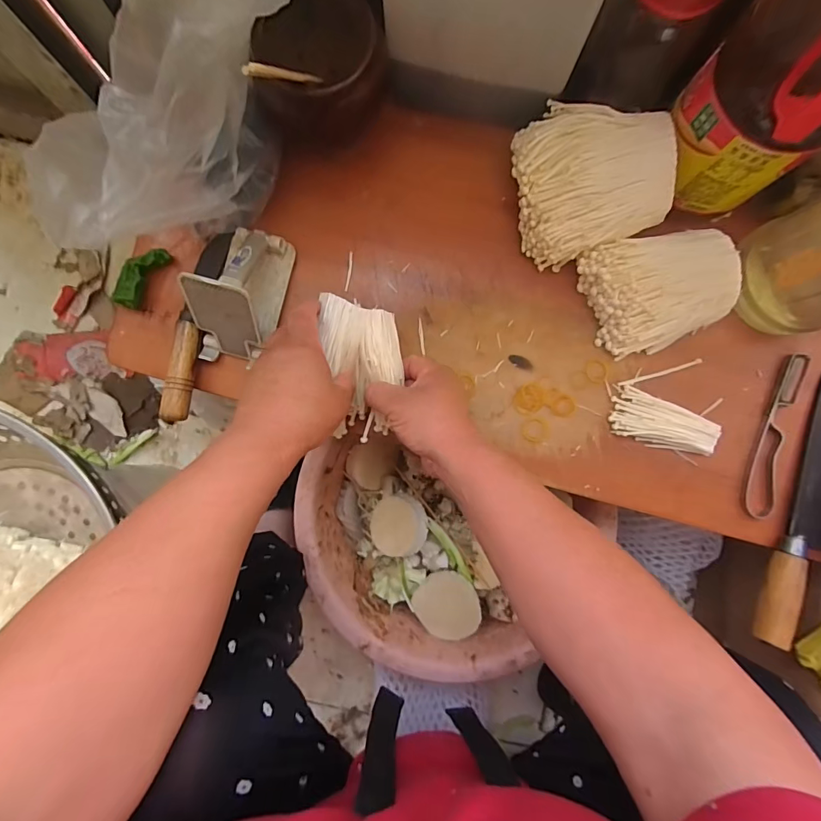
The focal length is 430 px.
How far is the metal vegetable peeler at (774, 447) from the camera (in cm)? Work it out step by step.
Endpoints: (792, 354), (752, 519)
Real size ≈ 16.6 cm
Size in pixels = √((792 - 752)² + (519 - 354)²) = 170 px
Distance = focal length × real size / size in pixels = 430 × 16.6 / 170 = 42.0 cm
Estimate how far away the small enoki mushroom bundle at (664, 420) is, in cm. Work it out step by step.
Endpoints: (611, 399), (717, 444)
Real size ≈ 11.3 cm
Size in pixels = √((717 - 611)² + (444 - 399)²) = 115 px
Distance = focal length × real size / size in pixels = 430 × 11.3 / 115 = 42.3 cm
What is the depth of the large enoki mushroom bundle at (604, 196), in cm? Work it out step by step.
Endpoints: (557, 101), (557, 271)
Real size ≈ 15.7 cm
Size in pixels = 271 - 101 = 170 px
Distance = focal length × real size / size in pixels = 430 × 15.7 / 170 = 39.7 cm
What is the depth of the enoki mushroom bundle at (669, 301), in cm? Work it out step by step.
Endpoints: (577, 289), (740, 289)
Real size ≈ 15.3 cm
Size in pixels = 740 - 577 = 163 px
Distance = focal length × real size / size in pixels = 430 × 15.3 / 163 = 40.4 cm
